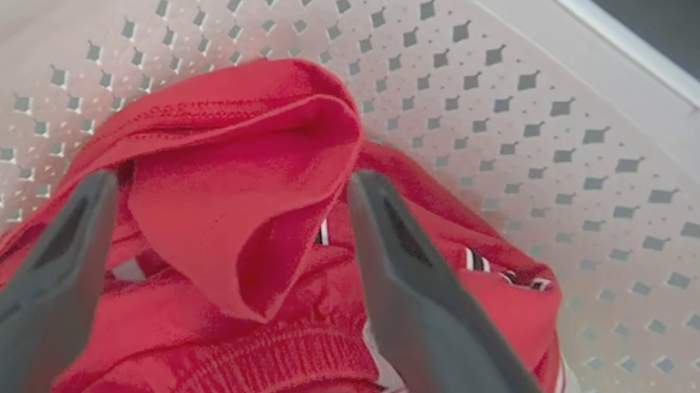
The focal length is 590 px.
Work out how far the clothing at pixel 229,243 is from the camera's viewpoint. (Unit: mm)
166mm
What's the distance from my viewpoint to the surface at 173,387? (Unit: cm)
16.7cm
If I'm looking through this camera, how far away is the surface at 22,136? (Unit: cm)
16.4cm
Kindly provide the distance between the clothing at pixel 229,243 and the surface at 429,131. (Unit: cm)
10.8cm
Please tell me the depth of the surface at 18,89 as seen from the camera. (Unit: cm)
15.1cm
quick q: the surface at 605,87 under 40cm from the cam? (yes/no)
yes
